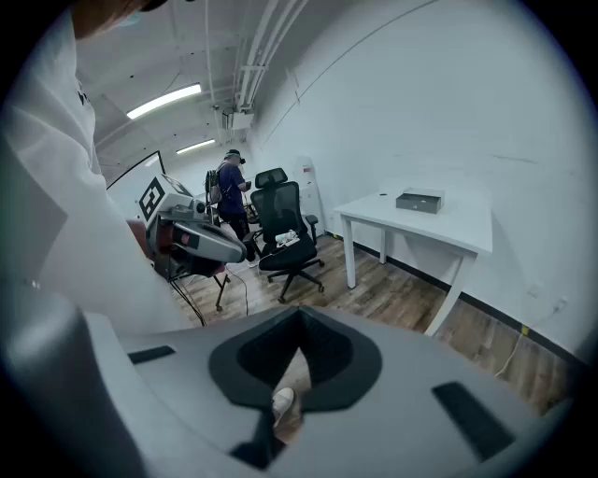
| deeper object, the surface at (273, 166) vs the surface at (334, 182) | surface at (273, 166) |
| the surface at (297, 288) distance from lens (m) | 1.31 |
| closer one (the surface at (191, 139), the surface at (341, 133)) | surface at (341, 133) |
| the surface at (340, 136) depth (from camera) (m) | 1.16 |
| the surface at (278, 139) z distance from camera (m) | 2.24 |
